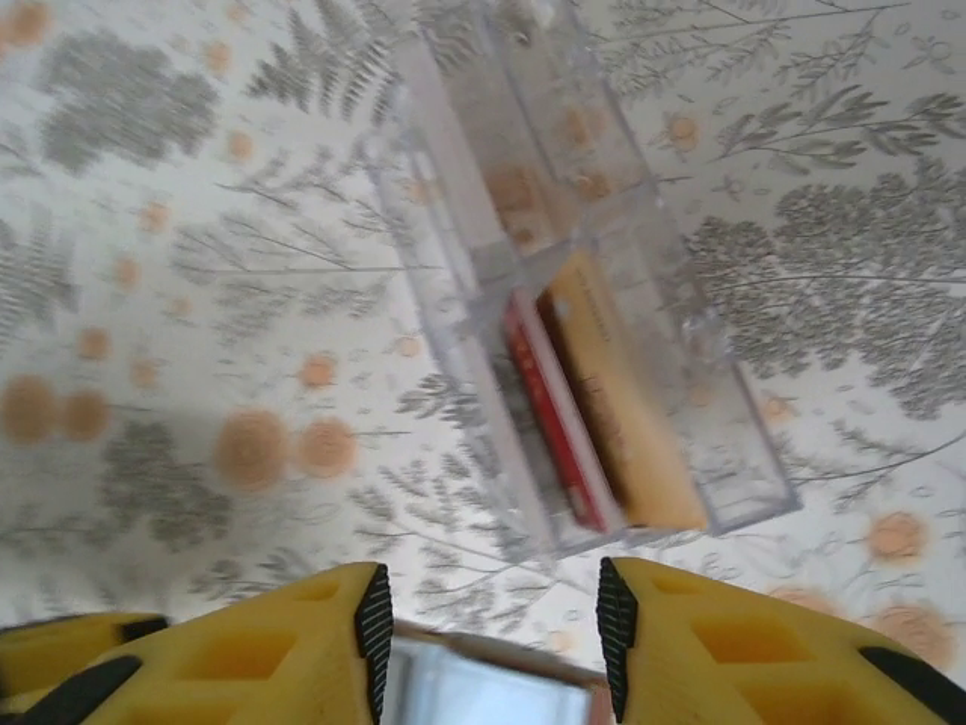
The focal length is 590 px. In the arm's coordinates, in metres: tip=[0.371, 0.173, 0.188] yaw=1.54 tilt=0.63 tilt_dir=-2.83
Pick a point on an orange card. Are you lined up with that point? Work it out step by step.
Orange card: pixel (619, 410)
Where the gripper would land if it went straight down: (572, 510)
Error right in the image: about 0.019 m
Error up in the image: about 0.034 m
Image right, in the arm's axes = (cos(yaw), sin(yaw)) = (cos(1.54), sin(1.54)) = (0.031, 1.000)
Image up, in the arm's axes = (-sin(yaw), cos(yaw)) = (-1.000, 0.031)
Move = error right * image right + error up * image up = 0.019 * (0.031, 1.000) + 0.034 * (-1.000, 0.031) = (-0.033, 0.020) m
Target = tip + move = (0.371, 0.173) + (-0.033, 0.020) = (0.338, 0.193) m
Length of the move = sqrt((-0.033)^2 + 0.020^2) = 0.039 m
Lined up (within 0.02 m)? 0.039 >= 0.02, so no
